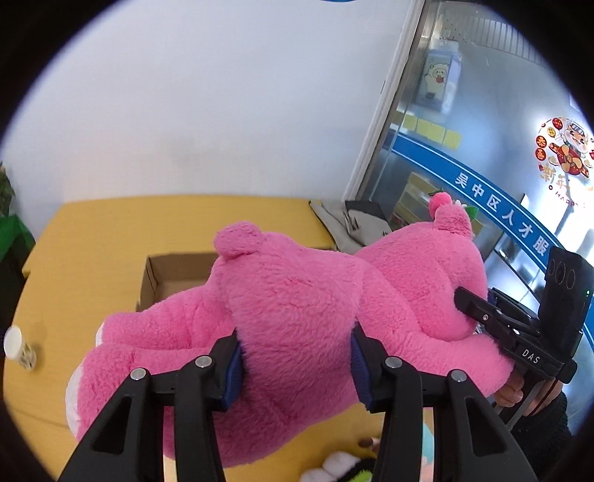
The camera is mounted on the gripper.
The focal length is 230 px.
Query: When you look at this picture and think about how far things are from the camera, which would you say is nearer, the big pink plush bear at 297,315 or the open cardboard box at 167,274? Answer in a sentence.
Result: When the big pink plush bear at 297,315 and the open cardboard box at 167,274 are compared by distance to the camera, the closer is the big pink plush bear.
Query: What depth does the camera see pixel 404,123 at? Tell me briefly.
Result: The distance from the camera to pixel 404,123 is 33.3 inches.
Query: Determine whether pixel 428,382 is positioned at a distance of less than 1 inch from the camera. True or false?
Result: False
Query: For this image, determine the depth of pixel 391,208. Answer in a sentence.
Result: In this image, the depth of pixel 391,208 is roughly 39.8 inches.
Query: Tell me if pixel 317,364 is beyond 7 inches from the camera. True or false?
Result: False
